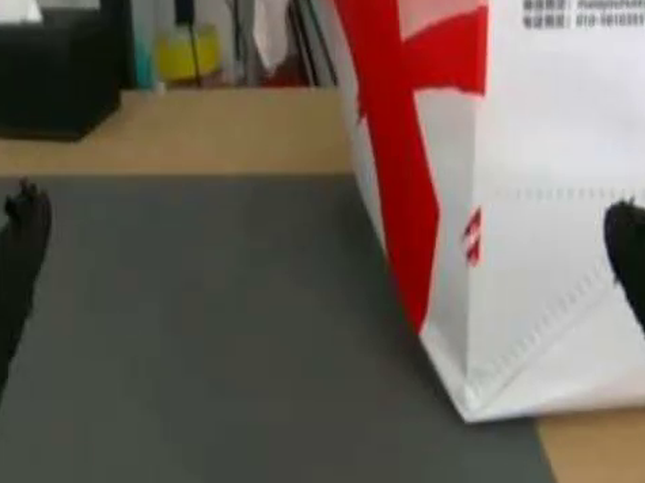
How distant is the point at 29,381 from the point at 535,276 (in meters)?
0.30

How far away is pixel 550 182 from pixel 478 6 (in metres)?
0.07

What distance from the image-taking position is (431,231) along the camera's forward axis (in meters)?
0.36

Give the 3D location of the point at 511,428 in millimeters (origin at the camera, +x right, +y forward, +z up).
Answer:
(105, 382, -78)

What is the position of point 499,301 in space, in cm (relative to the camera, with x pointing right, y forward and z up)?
(8.9, 34.6, -2.3)

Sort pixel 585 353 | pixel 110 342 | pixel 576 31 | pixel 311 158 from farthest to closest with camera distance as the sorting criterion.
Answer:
pixel 311 158
pixel 110 342
pixel 585 353
pixel 576 31

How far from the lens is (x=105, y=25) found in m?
0.77

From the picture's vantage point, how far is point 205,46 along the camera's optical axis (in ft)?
3.72

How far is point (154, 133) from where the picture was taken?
0.75m

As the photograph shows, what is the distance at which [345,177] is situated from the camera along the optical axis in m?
0.66

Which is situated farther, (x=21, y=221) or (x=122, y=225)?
(x=122, y=225)

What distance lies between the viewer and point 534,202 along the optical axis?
13.07 inches

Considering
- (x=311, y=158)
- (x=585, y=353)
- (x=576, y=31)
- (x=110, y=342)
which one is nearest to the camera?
(x=576, y=31)

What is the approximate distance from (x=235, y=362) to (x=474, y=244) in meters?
0.16

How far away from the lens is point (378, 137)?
0.37m

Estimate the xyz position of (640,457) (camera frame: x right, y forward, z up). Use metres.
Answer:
(0.167, 0.365, -0.086)

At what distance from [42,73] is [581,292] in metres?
0.58

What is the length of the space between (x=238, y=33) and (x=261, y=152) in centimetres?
146.1

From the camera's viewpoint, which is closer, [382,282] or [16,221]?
[16,221]

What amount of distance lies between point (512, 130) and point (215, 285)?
9.67 inches

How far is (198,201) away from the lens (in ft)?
1.97

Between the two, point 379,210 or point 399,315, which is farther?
point 399,315

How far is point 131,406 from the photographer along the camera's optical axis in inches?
15.03
